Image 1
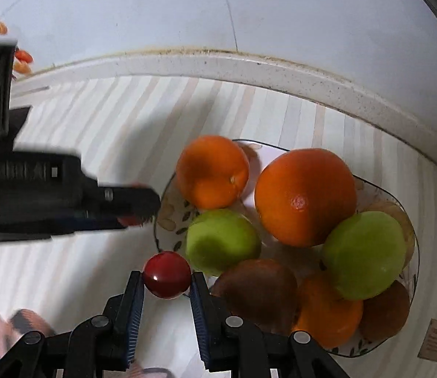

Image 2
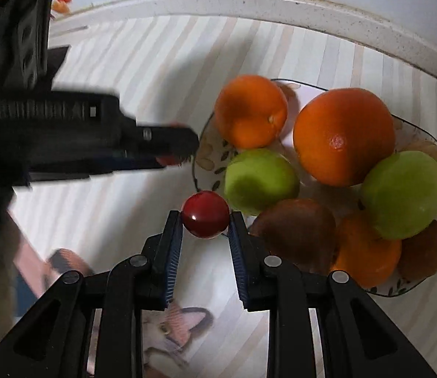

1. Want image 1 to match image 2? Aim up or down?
down
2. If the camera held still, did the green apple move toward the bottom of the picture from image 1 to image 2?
no
